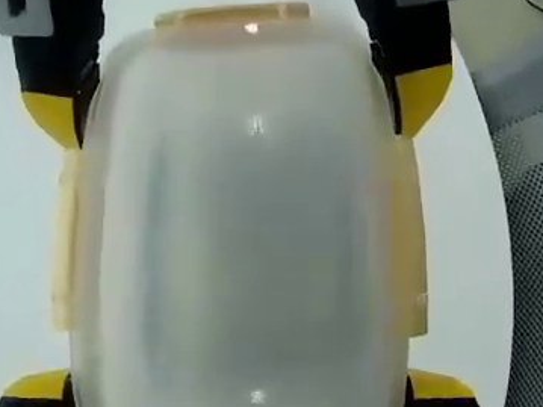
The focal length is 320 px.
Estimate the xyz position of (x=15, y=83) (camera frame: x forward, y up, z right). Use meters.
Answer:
(0.193, 0.107, -0.213)

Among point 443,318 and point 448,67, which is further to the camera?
point 443,318

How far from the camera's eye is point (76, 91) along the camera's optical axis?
85 mm

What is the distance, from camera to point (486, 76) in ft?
0.605

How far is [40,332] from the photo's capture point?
0.486 feet

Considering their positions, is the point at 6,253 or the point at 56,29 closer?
the point at 56,29

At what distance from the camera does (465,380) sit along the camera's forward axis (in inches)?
5.59

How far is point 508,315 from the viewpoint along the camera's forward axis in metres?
0.150

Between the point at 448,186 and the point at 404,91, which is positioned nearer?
the point at 404,91

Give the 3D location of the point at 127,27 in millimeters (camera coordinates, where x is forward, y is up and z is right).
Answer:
(199, 136, -106)

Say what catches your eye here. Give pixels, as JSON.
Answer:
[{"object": "yellow latches", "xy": [230, 12]}, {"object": "clear plastic food container", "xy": [239, 247]}]

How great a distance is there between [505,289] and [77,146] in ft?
0.774

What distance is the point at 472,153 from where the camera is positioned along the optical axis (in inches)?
6.88

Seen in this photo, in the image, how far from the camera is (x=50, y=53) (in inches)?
2.78

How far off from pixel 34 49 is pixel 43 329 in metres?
0.164

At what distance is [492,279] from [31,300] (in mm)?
286

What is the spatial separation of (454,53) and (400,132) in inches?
6.08

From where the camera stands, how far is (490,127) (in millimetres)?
201
